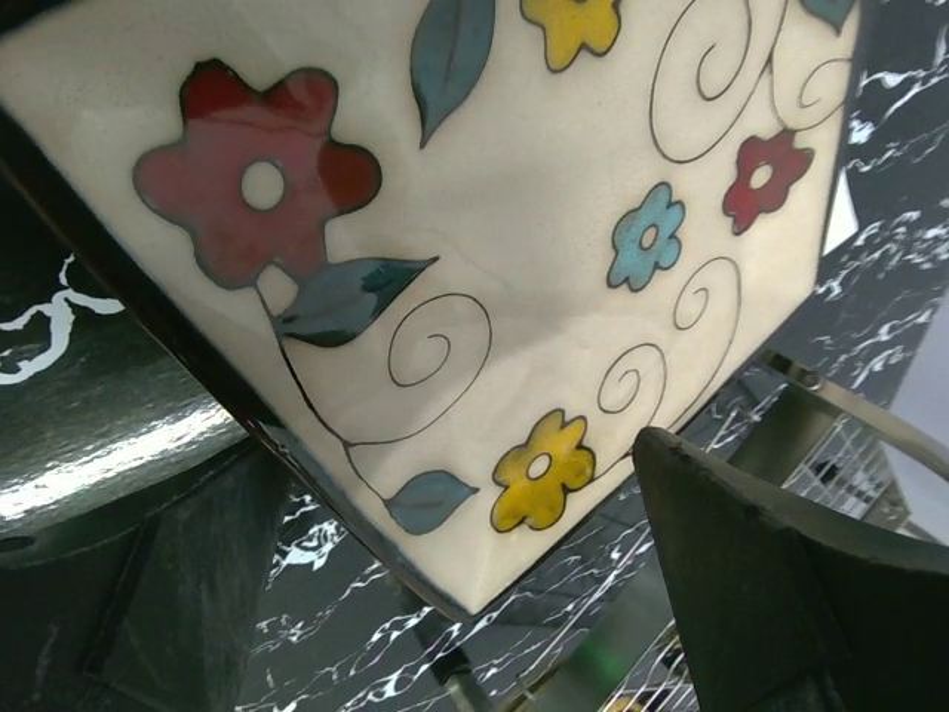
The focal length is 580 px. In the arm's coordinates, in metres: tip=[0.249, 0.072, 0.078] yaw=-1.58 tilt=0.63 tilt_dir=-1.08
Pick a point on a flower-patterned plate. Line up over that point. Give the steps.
Flower-patterned plate: at (460, 244)
Where the gripper would land: (444, 410)
Error right in the picture: about 0.006 m
Error up in the picture: about 0.046 m
Picture right, in the arm's axes = (cos(yaw), sin(yaw)) = (cos(-1.58), sin(-1.58)) = (-0.009, -1.000)
Picture up, in the arm's axes = (-sin(yaw), cos(yaw)) = (1.000, -0.009)
Move = error right * picture right + error up * picture up = 0.006 * (-0.009, -1.000) + 0.046 * (1.000, -0.009) = (0.046, -0.006) m
Target = tip + move = (0.249, 0.072) + (0.046, -0.006) = (0.295, 0.066) m
Length of the move = sqrt(0.046^2 + (-0.006)^2) = 0.046 m
Lined up already (within 0.02 m)? 0.046 >= 0.02, so no
